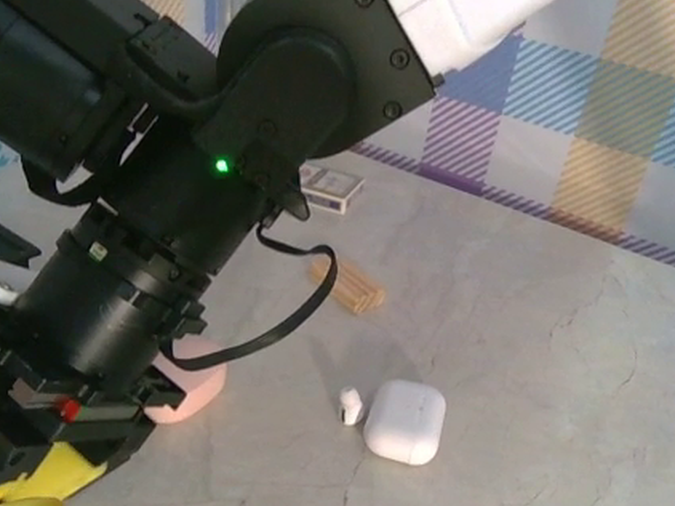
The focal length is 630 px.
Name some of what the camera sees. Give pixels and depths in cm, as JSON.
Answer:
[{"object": "white case", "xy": [403, 425], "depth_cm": 35.7}, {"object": "bench", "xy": [571, 391], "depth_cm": 43.2}, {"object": "white earbud", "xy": [352, 407], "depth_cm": 37.5}]

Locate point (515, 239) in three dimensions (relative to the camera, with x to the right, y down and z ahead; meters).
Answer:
(0.182, -0.014, 0.630)

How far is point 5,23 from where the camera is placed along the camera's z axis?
8.59 inches

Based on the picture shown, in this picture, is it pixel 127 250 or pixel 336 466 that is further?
pixel 336 466

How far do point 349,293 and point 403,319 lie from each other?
4.7 cm

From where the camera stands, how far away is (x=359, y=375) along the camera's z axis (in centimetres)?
42.3

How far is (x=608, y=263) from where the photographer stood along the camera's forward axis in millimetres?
610

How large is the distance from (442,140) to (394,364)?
0.43 m

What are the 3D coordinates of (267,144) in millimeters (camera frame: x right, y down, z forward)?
(-23, -35, 213)

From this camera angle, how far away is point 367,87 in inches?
8.44

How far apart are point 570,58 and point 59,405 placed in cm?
63.4

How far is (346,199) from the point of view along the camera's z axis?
62.6 centimetres

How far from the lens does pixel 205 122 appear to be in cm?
21.2

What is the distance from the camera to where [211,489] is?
0.33 meters

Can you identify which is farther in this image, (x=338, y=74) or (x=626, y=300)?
(x=626, y=300)

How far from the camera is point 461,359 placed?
0.45m

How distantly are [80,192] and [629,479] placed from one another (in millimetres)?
341
